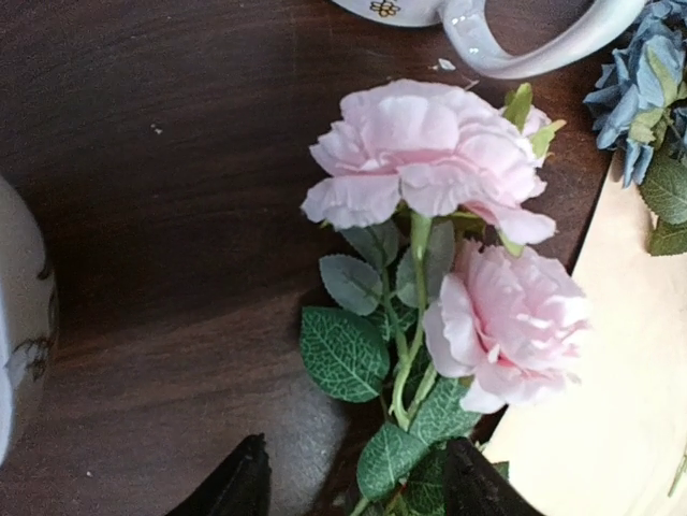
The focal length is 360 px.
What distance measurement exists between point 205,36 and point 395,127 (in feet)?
0.33

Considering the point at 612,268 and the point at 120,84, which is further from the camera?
the point at 612,268

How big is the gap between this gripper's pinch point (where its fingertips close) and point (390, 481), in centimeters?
4.4

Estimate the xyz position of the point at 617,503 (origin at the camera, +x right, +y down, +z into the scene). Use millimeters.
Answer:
(238, 210, 215)

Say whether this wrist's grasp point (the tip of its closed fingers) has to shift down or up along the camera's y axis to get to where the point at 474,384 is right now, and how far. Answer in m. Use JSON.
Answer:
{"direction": "up", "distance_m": 0.019}

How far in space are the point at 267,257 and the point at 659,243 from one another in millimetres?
230

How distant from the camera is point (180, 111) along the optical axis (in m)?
0.12

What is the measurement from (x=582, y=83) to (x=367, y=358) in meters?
0.19

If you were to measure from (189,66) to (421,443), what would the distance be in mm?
174

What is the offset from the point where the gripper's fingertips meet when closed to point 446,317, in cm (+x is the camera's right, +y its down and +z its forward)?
(2.6, -3.9, 0.8)

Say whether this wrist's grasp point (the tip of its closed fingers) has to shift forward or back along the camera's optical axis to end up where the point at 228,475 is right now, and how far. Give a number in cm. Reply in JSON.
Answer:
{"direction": "back", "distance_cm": 2.4}

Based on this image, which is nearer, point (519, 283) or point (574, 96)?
point (519, 283)

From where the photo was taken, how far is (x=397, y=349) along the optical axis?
4.89 inches

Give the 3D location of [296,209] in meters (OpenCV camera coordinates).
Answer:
(-0.021, -0.023, 0.136)

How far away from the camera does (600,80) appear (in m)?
0.15

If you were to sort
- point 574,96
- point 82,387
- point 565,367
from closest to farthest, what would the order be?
point 565,367
point 82,387
point 574,96

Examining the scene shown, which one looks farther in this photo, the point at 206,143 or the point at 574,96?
the point at 574,96

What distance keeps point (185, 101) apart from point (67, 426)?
154 millimetres

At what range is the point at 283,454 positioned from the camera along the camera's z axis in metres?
0.14

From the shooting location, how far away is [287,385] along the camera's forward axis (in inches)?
5.60

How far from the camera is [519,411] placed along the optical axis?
17.1 cm

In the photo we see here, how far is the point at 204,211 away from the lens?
0.422 feet

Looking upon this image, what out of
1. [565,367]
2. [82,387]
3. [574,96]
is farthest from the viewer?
[574,96]

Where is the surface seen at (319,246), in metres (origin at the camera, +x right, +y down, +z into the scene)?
(-0.013, -0.009, 0.140)

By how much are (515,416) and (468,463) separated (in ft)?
0.39

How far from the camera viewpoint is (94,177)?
0.12m

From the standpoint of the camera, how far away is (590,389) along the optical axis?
0.602 feet
